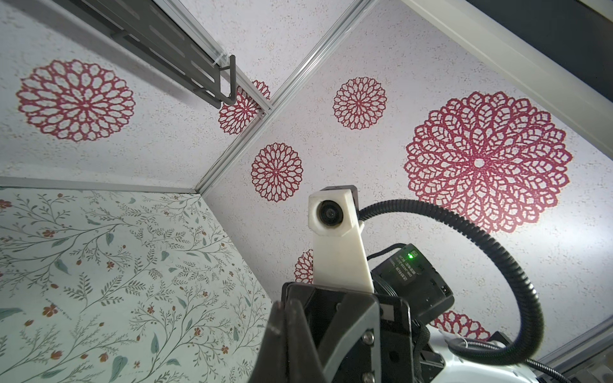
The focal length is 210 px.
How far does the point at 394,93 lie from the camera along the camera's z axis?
27.02 inches

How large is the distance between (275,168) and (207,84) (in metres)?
0.43

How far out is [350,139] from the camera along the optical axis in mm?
725

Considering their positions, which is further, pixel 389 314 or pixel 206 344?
pixel 206 344

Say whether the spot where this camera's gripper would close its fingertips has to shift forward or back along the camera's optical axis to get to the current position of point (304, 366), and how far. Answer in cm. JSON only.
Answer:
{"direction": "back", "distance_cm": 3.2}

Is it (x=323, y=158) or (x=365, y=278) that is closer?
(x=365, y=278)

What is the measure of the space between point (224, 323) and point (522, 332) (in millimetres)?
548

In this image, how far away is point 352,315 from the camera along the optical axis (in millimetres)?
127

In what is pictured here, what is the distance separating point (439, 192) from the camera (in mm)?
637

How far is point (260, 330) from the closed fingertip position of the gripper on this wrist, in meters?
0.60

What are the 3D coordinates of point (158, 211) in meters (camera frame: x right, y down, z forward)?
(-0.369, 0.057, 0.611)

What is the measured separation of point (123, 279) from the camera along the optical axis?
42.1 centimetres

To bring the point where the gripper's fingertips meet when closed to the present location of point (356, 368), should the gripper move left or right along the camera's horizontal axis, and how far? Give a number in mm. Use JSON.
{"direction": "right", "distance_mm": 43}

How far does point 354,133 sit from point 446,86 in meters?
0.29

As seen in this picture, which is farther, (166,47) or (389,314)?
(166,47)

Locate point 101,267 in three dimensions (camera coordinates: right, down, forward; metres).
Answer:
(-0.353, 0.138, 0.406)

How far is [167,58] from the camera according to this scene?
337 mm

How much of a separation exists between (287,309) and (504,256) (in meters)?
0.13

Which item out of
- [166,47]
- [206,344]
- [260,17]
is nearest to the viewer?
[166,47]

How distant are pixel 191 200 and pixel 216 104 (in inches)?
15.63

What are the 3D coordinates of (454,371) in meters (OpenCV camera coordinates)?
(0.190, 0.194, 0.245)

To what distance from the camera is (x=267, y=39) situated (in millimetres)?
586

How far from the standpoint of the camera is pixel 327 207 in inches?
6.94

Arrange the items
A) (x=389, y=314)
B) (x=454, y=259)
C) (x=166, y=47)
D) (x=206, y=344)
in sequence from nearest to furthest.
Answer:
1. (x=389, y=314)
2. (x=166, y=47)
3. (x=206, y=344)
4. (x=454, y=259)

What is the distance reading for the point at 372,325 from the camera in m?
0.13

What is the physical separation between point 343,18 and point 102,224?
878 mm

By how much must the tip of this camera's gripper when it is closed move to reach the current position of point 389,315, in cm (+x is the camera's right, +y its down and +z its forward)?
(7.4, 3.4, 6.0)
